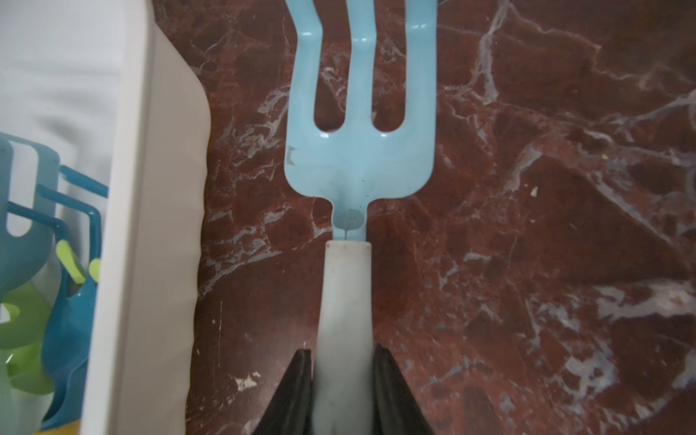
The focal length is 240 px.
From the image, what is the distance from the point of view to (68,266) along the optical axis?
0.427ft

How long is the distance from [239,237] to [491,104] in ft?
0.559

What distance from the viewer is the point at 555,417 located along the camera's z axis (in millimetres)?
129

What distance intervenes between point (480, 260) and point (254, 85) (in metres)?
0.172

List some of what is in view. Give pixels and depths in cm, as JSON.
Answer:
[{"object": "light blue hand rake", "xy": [357, 158], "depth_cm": 14.5}]

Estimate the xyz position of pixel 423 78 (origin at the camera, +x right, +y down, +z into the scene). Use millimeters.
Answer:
(52, -81, 151)

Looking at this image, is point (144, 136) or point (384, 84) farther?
point (384, 84)

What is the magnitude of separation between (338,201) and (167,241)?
83mm

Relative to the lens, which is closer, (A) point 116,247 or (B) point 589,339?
(A) point 116,247

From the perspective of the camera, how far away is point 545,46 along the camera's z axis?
0.488 feet

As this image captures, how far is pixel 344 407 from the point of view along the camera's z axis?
2.70 inches

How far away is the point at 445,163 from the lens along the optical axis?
0.146 metres

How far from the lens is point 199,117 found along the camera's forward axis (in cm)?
13.1

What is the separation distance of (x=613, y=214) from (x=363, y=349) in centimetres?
16.4

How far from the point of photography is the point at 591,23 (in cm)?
14.8

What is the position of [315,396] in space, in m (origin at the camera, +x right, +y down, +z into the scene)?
(-0.007, 0.048, 0.071)

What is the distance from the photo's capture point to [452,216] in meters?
0.143

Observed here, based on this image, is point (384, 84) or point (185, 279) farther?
point (384, 84)
